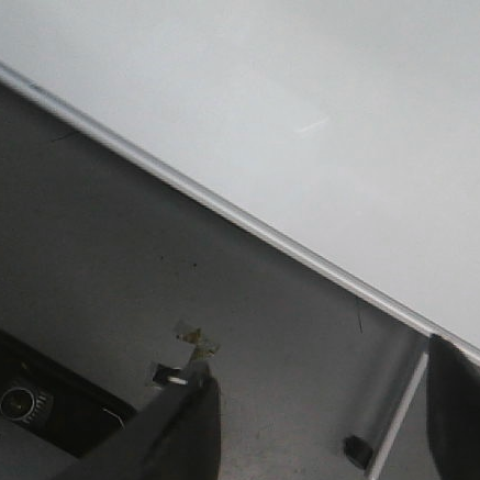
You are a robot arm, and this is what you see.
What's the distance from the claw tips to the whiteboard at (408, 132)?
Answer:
around 300 millimeters
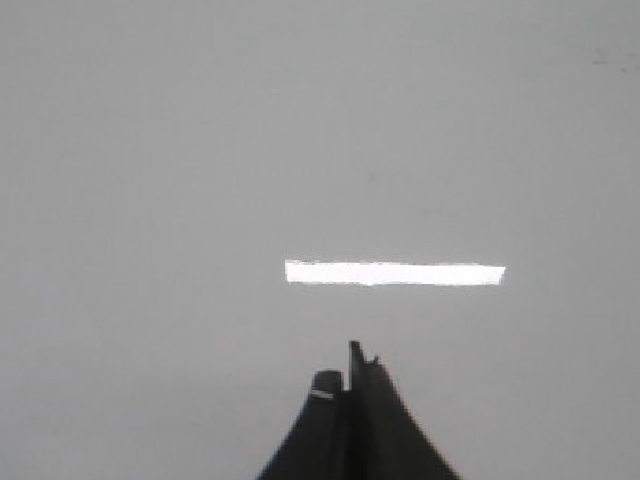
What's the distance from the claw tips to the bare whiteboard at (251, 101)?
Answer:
around 288 millimeters
